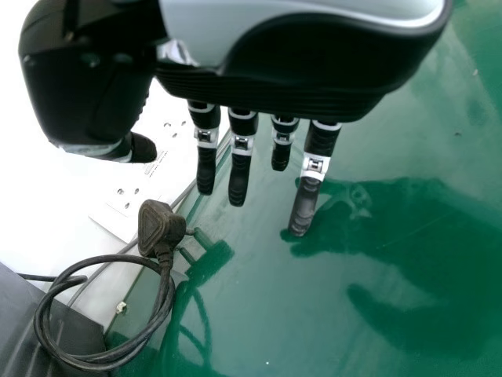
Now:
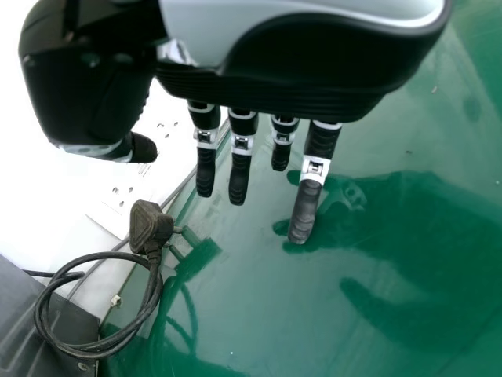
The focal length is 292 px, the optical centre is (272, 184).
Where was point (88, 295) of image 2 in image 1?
[91, 302]
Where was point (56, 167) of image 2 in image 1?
[58, 167]
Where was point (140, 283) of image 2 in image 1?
[147, 289]
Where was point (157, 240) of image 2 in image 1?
[168, 242]
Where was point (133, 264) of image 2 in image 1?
[140, 268]
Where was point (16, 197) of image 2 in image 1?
[16, 197]
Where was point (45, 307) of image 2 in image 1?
[46, 314]
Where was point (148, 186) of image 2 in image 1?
[155, 187]
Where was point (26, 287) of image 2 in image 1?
[25, 294]
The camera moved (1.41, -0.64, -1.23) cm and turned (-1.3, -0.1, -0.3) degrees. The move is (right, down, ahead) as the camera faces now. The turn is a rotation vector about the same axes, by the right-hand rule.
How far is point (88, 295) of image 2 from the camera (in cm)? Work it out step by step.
Same point in image 1: (91, 302)
Lens distortion: too large to triangulate
Estimated depth ≈ 23.6 cm
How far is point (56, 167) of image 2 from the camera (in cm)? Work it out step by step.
Same point in image 1: (58, 167)
Lens distortion: too large to triangulate
Estimated depth ≈ 26.8 cm
